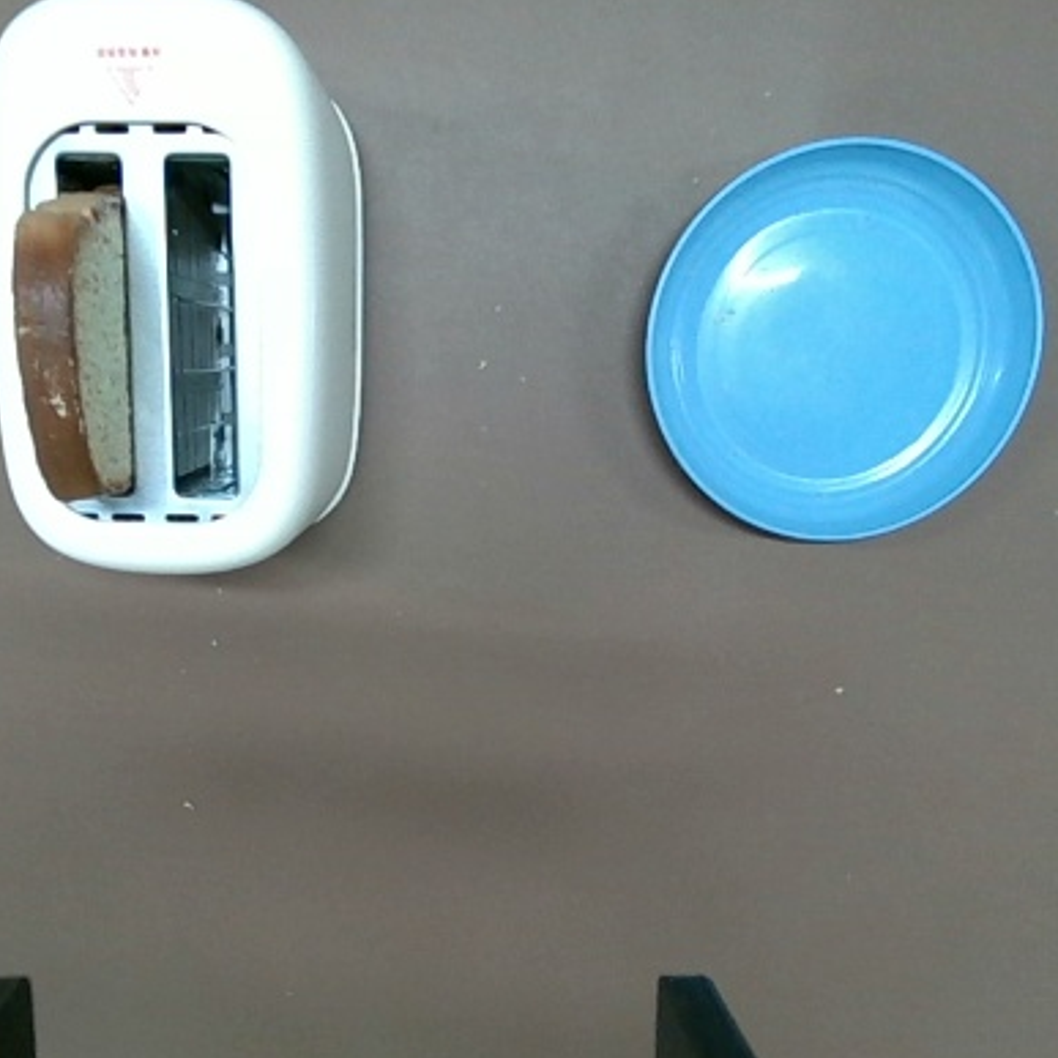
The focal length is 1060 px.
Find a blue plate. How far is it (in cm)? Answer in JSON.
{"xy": [848, 313], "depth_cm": 54.1}
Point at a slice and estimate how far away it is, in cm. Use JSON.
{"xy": [69, 247], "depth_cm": 33.8}
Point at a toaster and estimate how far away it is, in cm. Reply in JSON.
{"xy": [162, 97], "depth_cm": 38.5}
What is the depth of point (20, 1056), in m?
0.145
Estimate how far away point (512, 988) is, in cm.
64.0
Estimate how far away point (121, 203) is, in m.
0.393
